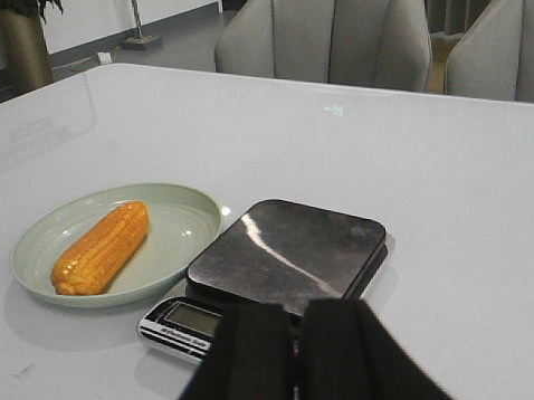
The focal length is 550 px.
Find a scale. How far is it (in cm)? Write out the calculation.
Location: (289, 255)
Edge pixels: (148, 345), (361, 218)
Size in the image = √((361 − 148)² + (345 − 218)²) = 248 px
Real size ≈ 21.5 cm
Depth = focal length × real size ÷ size in the image = 550 × 21.5 ÷ 248 = 47.7 cm
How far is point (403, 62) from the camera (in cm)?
109.8
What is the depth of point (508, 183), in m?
0.617
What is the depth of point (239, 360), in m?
0.089
